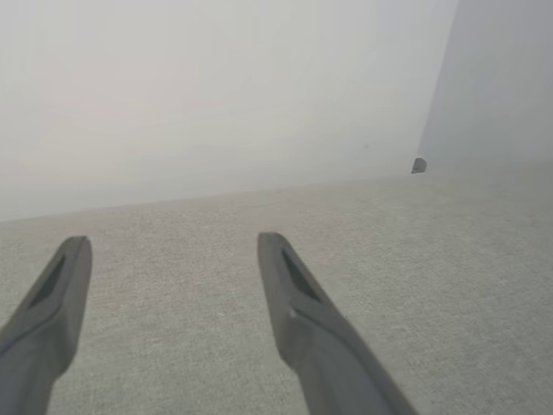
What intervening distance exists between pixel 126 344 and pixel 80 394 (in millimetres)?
39

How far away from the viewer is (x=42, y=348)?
0.068 meters

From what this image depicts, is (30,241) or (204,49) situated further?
(204,49)

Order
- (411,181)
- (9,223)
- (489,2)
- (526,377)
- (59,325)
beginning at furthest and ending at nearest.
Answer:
(489,2), (411,181), (9,223), (526,377), (59,325)

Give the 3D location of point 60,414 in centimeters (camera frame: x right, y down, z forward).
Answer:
(-11.0, 10.8, 20.3)

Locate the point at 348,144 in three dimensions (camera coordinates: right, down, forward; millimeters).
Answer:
(114, -104, 719)

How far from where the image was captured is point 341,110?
0.680m

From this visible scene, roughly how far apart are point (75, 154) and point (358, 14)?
445 mm

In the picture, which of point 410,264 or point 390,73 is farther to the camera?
point 390,73

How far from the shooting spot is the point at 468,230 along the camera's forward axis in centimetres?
39.2

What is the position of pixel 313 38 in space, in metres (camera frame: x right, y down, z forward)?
(0.052, -0.239, 0.599)

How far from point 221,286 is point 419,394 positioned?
0.424 ft

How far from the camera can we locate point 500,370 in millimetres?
267

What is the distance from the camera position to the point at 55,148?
0.510 meters

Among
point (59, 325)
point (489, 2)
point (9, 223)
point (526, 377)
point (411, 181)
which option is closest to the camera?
point (59, 325)

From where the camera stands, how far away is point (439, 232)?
0.382 metres

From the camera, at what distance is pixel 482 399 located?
0.250m

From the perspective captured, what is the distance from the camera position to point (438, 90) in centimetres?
73.9

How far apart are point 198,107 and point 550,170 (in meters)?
0.428

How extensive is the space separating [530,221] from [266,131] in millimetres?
346

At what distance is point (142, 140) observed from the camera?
0.560m

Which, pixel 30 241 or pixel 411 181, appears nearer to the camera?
pixel 30 241

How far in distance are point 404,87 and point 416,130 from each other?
8.9 cm
